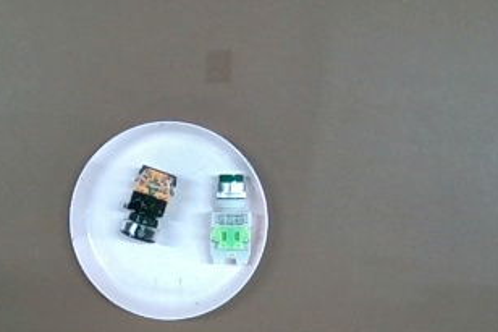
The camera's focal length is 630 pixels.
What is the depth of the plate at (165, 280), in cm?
59.2
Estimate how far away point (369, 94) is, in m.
0.581
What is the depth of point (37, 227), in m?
0.603
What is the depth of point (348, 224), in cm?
59.2
